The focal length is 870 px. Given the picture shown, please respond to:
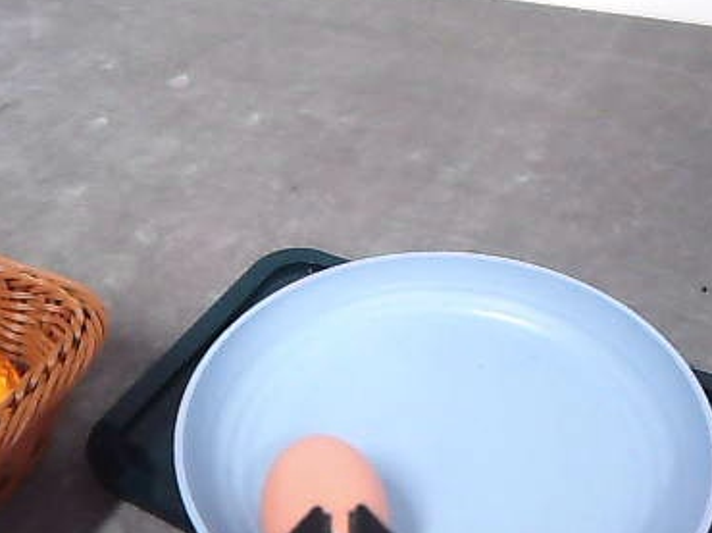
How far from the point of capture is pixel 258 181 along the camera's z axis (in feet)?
1.665

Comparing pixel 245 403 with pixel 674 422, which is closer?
pixel 674 422

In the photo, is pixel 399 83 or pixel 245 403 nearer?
pixel 245 403

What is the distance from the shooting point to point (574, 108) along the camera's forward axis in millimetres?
555

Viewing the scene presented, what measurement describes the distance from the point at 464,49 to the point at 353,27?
0.091m

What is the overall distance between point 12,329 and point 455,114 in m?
0.309

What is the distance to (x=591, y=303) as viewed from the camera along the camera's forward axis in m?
0.372

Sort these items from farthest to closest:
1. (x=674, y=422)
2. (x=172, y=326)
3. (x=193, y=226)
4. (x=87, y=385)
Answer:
(x=193, y=226) > (x=172, y=326) > (x=87, y=385) > (x=674, y=422)

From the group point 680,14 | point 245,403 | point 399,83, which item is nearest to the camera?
point 245,403

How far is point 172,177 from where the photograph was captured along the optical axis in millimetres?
515

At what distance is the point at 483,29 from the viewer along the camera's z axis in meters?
0.649

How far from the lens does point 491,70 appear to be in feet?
1.968

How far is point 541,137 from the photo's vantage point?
1.740 feet

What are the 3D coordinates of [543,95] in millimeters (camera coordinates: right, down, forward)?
(120, -109, 570)

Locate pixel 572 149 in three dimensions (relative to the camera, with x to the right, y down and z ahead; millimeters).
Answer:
(127, -68, 519)

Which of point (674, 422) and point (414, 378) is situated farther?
point (414, 378)

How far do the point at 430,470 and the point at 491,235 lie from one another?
0.162 metres

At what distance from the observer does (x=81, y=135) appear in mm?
559

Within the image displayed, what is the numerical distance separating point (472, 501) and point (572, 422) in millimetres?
55

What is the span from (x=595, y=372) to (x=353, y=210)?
0.574ft

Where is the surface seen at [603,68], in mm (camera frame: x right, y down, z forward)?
(163, -131, 592)

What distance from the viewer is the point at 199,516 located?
290 mm

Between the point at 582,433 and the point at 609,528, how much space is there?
0.044 m
